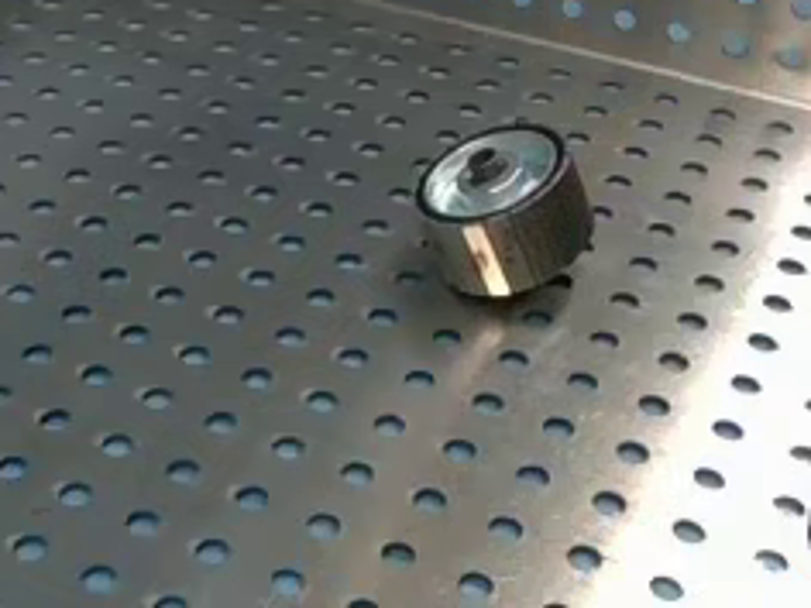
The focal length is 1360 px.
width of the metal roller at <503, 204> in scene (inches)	1.3
